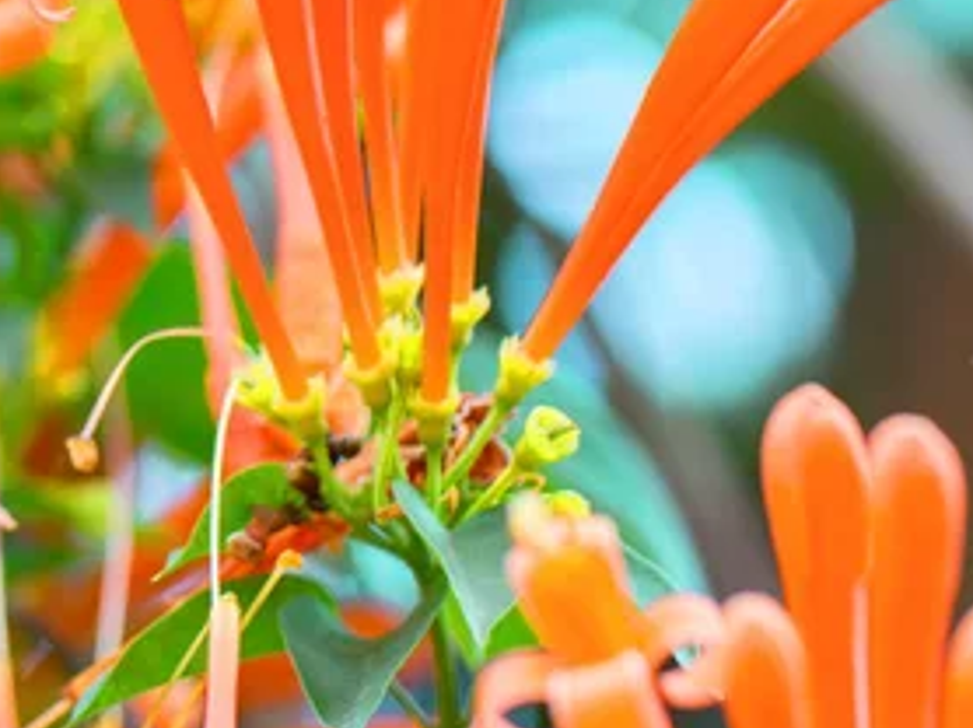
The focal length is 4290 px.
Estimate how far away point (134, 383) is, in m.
0.440
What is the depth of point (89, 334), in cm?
44.4
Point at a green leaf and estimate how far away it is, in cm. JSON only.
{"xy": [183, 642], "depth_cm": 35.1}
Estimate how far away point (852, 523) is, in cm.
31.6
